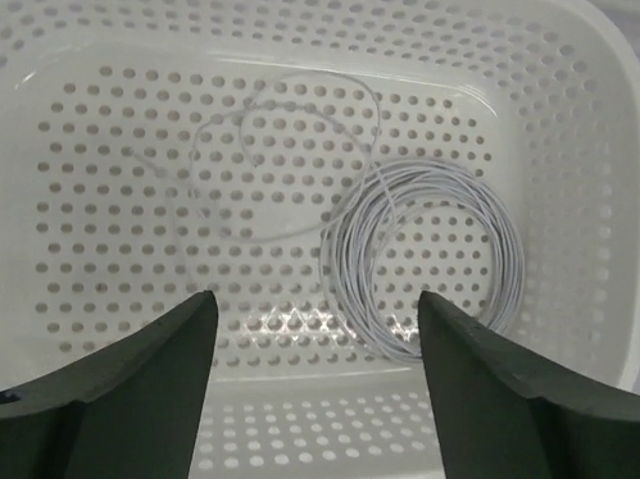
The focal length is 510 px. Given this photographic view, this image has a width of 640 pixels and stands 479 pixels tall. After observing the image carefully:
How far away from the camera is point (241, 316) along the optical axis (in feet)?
0.95

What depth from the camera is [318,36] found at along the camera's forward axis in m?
0.28

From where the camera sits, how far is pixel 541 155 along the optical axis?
31.4 centimetres

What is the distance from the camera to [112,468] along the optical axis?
0.253ft

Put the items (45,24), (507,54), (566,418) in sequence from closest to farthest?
(566,418)
(45,24)
(507,54)

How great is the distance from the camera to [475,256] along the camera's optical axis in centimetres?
32.7

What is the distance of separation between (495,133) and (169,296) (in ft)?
0.75

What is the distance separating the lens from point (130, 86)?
0.28 metres

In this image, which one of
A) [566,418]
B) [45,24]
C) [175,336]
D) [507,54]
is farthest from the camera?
[507,54]

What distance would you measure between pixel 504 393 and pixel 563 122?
0.851ft

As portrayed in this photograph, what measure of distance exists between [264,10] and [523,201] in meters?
0.20

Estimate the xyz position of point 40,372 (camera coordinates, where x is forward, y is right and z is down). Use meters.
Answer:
(0.263, -0.150, 0.071)

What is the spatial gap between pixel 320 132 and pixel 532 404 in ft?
0.81

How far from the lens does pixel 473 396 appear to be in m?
0.10

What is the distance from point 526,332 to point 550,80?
15.3 centimetres

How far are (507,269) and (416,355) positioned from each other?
0.08 m

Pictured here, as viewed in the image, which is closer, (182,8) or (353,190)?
(182,8)

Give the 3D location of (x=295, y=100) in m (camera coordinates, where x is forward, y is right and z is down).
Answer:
(0.297, -0.016, -0.081)

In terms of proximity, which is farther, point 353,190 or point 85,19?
point 353,190

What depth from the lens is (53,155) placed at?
26.6 cm

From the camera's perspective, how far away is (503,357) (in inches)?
3.66

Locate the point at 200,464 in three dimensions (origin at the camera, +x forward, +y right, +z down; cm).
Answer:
(22.5, -5.5, 10.3)
